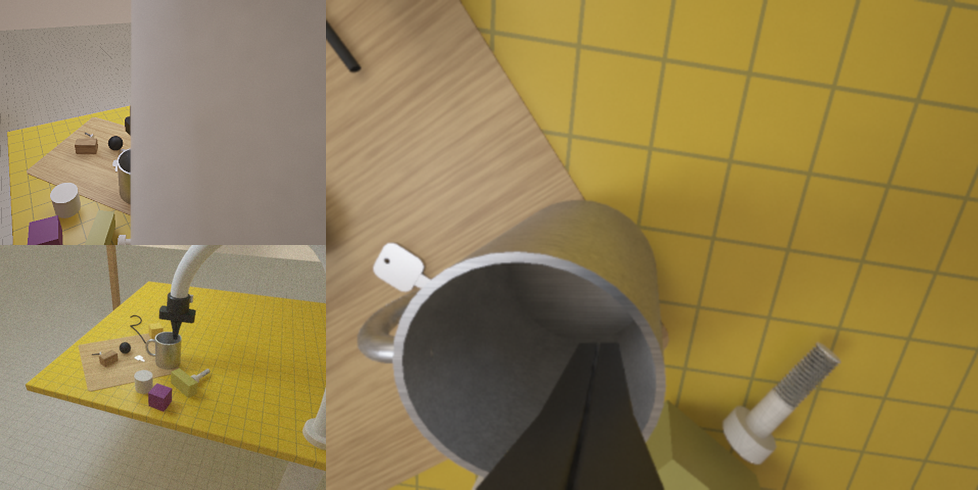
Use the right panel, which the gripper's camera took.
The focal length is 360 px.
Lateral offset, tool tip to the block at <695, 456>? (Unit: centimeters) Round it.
For the block at <695, 456>: 5 cm right.
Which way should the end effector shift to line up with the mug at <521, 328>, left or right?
Left!
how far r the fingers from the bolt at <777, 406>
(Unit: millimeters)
The bolt at <777, 406> is 143 mm away.
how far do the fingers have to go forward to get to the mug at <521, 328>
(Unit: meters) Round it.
0.08 m ahead.
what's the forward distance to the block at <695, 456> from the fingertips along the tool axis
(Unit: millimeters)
60 mm more.
